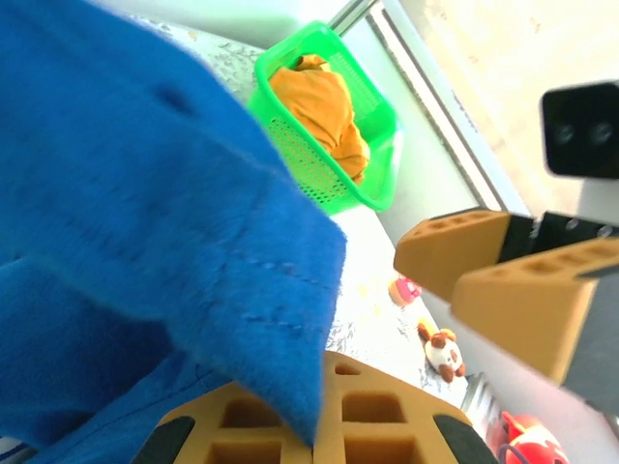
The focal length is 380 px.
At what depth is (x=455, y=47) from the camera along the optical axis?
2.276ft

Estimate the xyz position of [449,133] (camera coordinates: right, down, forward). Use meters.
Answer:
(0.281, -0.192, 0.739)

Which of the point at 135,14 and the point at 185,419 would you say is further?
the point at 135,14

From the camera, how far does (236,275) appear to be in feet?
0.209

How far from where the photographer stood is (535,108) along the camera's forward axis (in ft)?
2.108

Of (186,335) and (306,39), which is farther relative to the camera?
(306,39)

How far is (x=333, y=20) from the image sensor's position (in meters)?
0.727

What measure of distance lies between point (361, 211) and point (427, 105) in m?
0.265

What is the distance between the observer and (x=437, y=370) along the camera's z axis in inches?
23.65

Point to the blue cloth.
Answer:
(145, 213)

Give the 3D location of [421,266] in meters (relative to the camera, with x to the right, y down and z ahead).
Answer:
(0.055, 0.016, 0.180)

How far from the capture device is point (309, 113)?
22.16 inches

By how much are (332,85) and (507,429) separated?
65.6cm

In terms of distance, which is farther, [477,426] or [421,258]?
[477,426]

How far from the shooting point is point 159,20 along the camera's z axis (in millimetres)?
520

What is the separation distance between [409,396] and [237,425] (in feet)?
0.106

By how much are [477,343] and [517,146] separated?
0.393 metres

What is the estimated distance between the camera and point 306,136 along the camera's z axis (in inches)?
18.19
